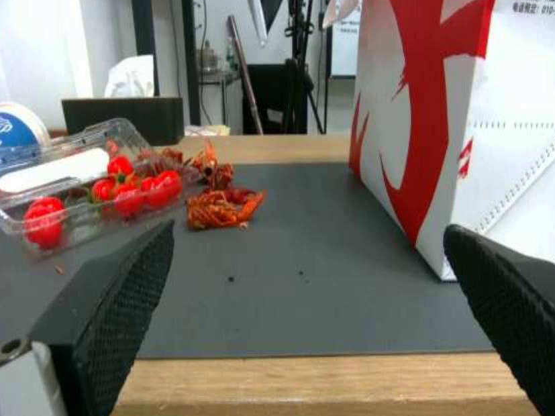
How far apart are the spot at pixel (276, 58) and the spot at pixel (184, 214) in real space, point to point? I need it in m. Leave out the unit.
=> 2.456
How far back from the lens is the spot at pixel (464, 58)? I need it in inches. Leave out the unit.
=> 9.1
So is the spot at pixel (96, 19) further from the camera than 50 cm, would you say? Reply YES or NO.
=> YES
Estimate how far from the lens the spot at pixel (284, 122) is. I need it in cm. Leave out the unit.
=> 242.0
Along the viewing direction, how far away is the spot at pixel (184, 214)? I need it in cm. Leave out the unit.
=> 38.7
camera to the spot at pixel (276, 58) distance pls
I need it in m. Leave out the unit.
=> 2.658
